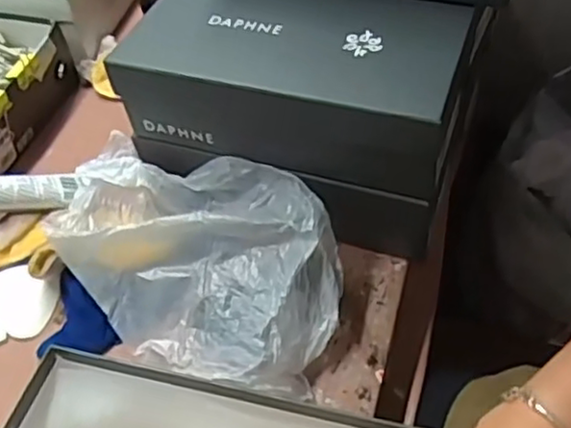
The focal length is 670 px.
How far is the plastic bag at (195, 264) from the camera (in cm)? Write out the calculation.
Endpoints: (47, 224), (343, 293)
Physical size ~ 27.3 cm
Apparent size = sqrt((343 - 47)**2 + (293 - 224)**2) = 304 px
Distance = focal length * physical size / apparent size = 670 * 27.3 / 304 = 60.2 cm
